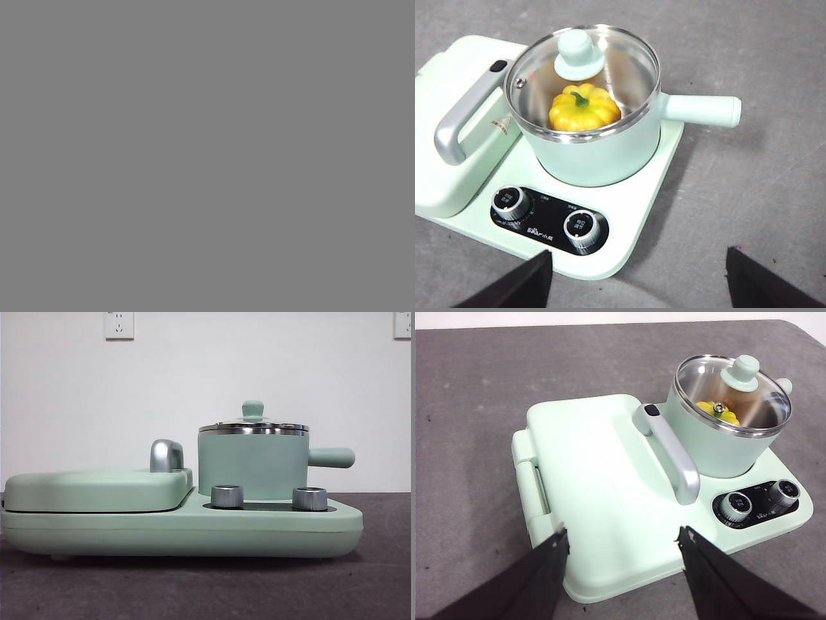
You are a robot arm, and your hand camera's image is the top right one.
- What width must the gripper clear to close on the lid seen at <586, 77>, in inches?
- 4.1 inches
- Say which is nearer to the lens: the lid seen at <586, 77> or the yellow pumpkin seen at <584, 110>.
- the lid
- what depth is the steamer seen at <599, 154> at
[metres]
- 0.324 metres
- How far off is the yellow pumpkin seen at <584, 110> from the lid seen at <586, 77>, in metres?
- 0.056 metres
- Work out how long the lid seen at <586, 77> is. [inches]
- 6.0 inches
